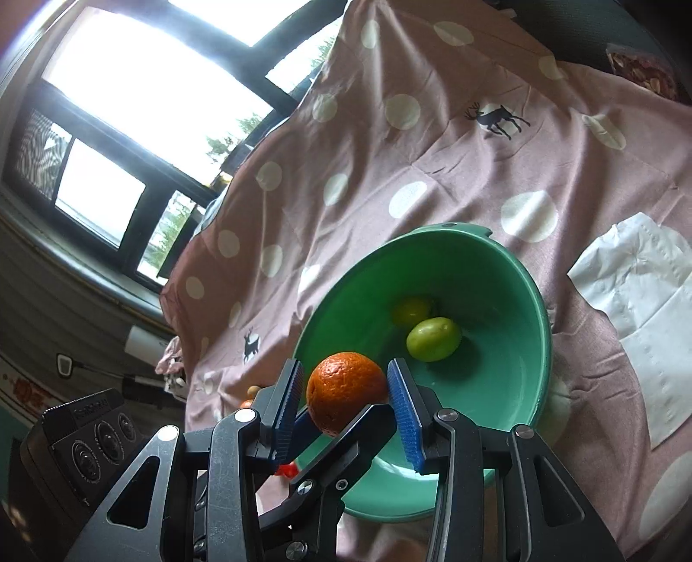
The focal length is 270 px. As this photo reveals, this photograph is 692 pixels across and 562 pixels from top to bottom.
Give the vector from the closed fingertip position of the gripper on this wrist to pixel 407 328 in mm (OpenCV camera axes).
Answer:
(56, -7, 111)

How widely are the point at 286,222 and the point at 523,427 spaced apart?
53.3cm

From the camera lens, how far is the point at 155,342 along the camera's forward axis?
3.561 ft

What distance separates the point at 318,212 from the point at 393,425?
17.72 inches

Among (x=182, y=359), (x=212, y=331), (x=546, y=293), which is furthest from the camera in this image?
(x=182, y=359)

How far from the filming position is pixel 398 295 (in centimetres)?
24.5

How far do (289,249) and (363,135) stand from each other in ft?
0.867

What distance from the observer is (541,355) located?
0.308 feet

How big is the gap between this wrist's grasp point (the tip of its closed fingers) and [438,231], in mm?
119

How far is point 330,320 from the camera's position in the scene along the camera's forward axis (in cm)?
24.8

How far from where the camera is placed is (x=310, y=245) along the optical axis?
48.2 cm

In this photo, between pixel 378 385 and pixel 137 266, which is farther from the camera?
pixel 137 266

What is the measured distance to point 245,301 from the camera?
608 mm

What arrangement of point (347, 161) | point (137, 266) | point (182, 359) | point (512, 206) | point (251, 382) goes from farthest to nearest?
point (137, 266), point (182, 359), point (347, 161), point (251, 382), point (512, 206)

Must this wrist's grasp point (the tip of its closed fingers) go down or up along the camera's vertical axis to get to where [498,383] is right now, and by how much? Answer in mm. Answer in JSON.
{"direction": "down", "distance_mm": 27}

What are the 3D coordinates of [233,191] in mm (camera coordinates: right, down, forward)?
(-270, -254, 568)

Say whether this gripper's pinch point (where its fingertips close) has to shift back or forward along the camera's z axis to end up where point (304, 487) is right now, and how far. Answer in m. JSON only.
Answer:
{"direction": "back", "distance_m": 0.053}

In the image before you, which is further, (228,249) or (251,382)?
(228,249)

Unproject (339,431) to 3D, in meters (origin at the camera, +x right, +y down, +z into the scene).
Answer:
(-0.003, 0.060, 0.109)

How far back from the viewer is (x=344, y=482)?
80 millimetres

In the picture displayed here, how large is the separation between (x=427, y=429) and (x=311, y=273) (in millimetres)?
351

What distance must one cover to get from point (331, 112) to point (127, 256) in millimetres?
1362

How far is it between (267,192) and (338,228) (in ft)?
0.726

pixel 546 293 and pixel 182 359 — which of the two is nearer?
pixel 546 293

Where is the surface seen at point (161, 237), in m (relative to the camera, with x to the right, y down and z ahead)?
(-1.007, -0.323, 1.183)

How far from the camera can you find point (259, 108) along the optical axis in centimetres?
96.8

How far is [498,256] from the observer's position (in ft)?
0.460
